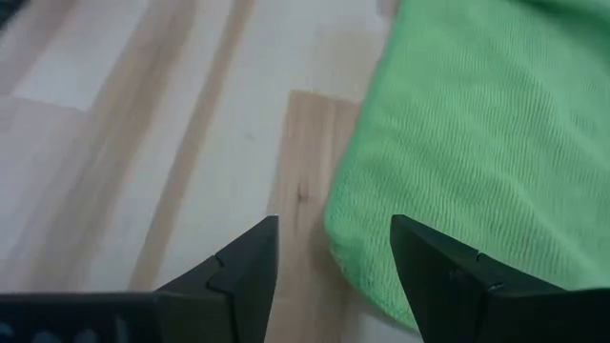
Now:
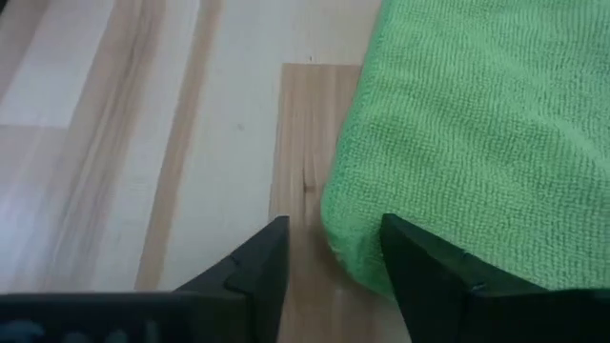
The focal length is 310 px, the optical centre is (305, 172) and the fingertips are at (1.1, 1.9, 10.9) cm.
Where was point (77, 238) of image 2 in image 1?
[83, 224]
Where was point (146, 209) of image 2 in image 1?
[153, 201]
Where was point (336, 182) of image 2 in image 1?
[335, 205]
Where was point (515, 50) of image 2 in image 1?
[480, 115]
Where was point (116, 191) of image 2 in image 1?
[126, 184]
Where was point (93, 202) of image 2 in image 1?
[103, 191]
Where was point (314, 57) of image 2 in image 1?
[318, 89]
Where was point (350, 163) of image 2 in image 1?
[346, 190]
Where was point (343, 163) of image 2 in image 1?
[340, 189]
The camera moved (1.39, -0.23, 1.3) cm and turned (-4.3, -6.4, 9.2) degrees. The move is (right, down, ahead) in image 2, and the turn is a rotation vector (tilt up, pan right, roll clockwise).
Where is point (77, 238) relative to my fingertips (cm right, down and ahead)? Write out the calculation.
Same point in image 1: (83, 224)
Lens distortion: small
With the camera's turn undone = (83, 224) rotated by (4.3, 6.4, -9.2) degrees = (142, 227)
Shift in x = 142 - 77 = 65 px
Pixels from centre = 142 - 305 = -163 px
Depth = (focal length * move right - pixels from centre * move ahead) / shift = (310 * 1.39 - (-163) * 1.3) / 65 = (430.9 - (-211.9)) / 65 = 642.8 / 65 = 9.9 cm
Right of the camera = (x - centre x) * depth / focal length = (77 - 305) * 9.9 / 310 = -7.3 cm
Down from the camera = (y - centre y) * depth / focal length = (238 - 172) * 9.9 / 310 = 2.1 cm
From the fingertips = (right, down, depth) - fingertips = (-7.3, 2.1, 9.9) - (1.1, 1.9, 10.9) = (-8.4, 0.2, -1.0) cm
Would the fingertips close on that exact spot? no
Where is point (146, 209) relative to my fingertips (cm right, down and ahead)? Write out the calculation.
Same point in image 1: (153, 201)
Lens distortion: small
With the camera's turn undone = (153, 201) rotated by (4.3, 6.4, -9.2) degrees = (199, 197)
Shift in x = 199 - 146 = 53 px
Pixels from centre = 199 - 305 = -106 px
Depth = (focal length * move right - pixels from centre * move ahead) / shift = (310 * 1.39 - (-106) * 1.3) / 53 = (430.9 - (-137.8)) / 53 = 568.7 / 53 = 10.7 cm
Right of the camera = (x - centre x) * depth / focal length = (146 - 305) * 10.7 / 310 = -5.5 cm
Down from the camera = (y - centre y) * depth / focal length = (209 - 172) * 10.7 / 310 = 1.3 cm
From the fingertips = (right, down, depth) - fingertips = (-5.5, 1.3, 10.7) - (1.1, 1.9, 10.9) = (-6.6, -0.6, -0.2) cm
Would the fingertips close on that exact spot? no
